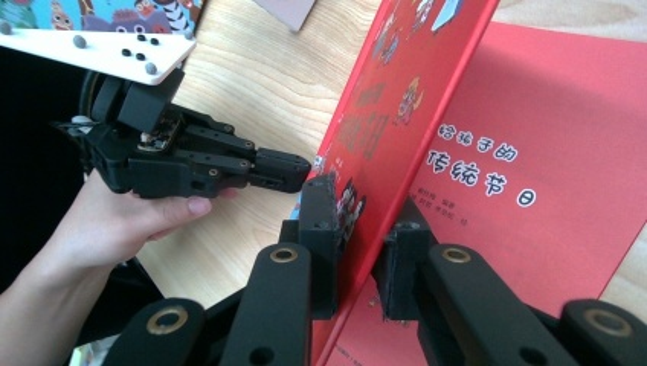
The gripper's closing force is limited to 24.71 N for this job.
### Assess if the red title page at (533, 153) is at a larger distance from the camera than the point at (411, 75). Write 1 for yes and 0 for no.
1

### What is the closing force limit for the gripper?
24.71 N

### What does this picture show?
A black gripper holds a red book upright over a wooden table, with a red page with Chinese writing on the right and a person's hand beside another black gripper device on the left.

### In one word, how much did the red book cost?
Unknown

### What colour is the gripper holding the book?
Black

